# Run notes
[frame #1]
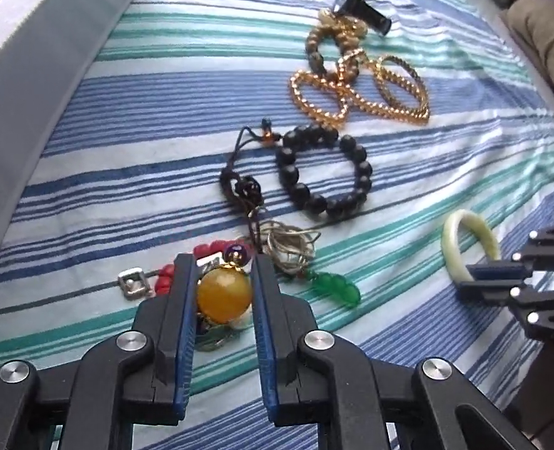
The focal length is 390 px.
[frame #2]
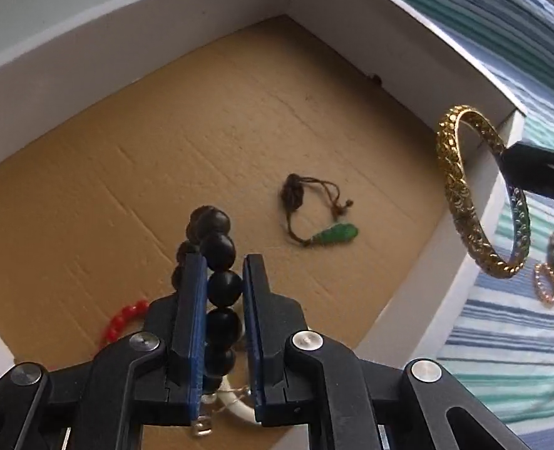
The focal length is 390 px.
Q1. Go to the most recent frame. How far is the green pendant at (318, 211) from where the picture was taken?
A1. I'd say 32 cm.

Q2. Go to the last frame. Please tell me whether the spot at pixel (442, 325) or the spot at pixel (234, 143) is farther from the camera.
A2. It would be the spot at pixel (234, 143).

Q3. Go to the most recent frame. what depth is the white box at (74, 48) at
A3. About 23 cm.

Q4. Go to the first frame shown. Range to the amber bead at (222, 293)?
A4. 12 cm from the camera.

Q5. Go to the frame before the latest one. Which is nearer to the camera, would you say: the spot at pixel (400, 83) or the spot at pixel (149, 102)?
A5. The spot at pixel (149, 102) is closer.

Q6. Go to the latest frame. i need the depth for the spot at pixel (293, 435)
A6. Roughly 23 cm from the viewpoint.

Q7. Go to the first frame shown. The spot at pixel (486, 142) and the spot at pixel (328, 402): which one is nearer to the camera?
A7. The closer one is the spot at pixel (328, 402).

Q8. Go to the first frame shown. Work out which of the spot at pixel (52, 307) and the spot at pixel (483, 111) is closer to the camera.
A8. It's the spot at pixel (52, 307).

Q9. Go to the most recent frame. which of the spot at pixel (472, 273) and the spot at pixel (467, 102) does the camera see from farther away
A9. Looks like the spot at pixel (467, 102).

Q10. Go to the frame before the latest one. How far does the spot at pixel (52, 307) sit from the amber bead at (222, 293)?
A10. I'd say 9 cm.

